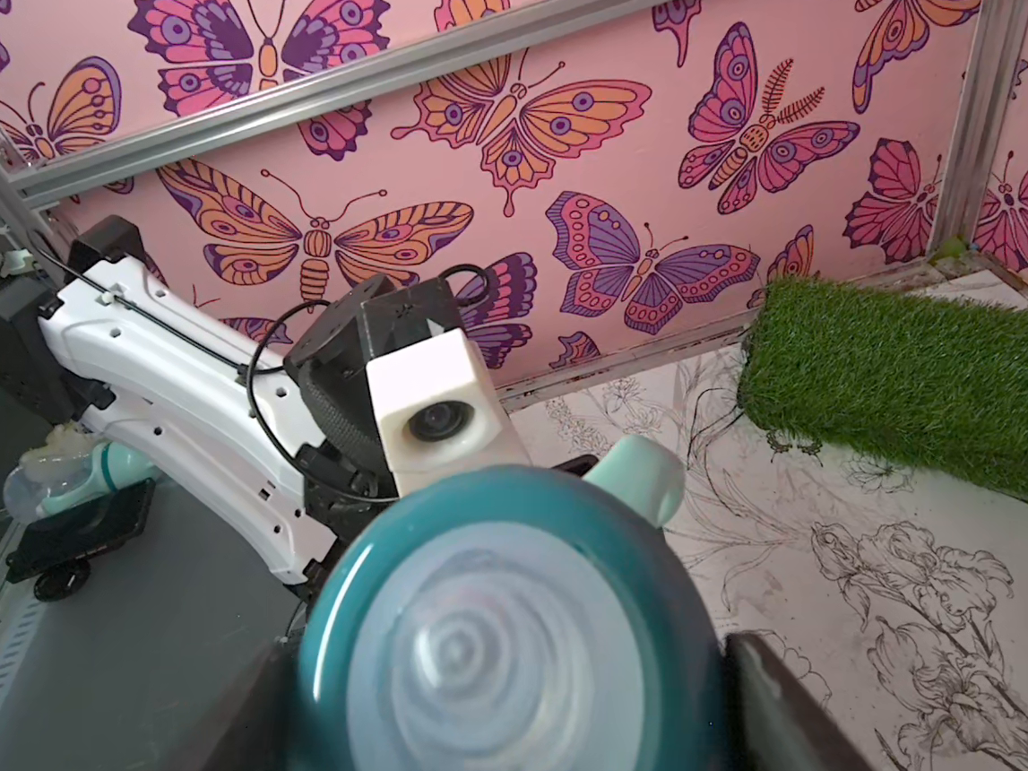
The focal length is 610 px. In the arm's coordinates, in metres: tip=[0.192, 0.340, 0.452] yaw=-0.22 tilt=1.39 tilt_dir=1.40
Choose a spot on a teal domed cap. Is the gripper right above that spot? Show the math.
Teal domed cap: pixel (506, 732)
Going straight down, the gripper lands: below the image
Gap right in the image ≈ 0.004 m
Gap up in the image ≈ -0.014 m (measured in the arm's xy plane; from this camera angle, the point appears above the landing spot)
Image right, in the arm's axes = (cos(yaw), sin(yaw)) = (cos(-0.22), sin(-0.22)) = (0.976, -0.218)
Image up, in the arm's axes = (-sin(yaw), cos(yaw)) = (0.218, 0.976)
Move = gap right × image right + gap up × image up = 0.004 × (0.976, -0.218) + (-0.014) × (0.218, 0.976) = (0.001, -0.015) m
Target = tip + move = (0.192, 0.340) + (0.001, -0.015) = (0.193, 0.325) m
Distance to move = √(0.001² + (-0.015)²) = 0.015 m
Lined up (within 0.02 m)? 0.015 < 0.02, so yes
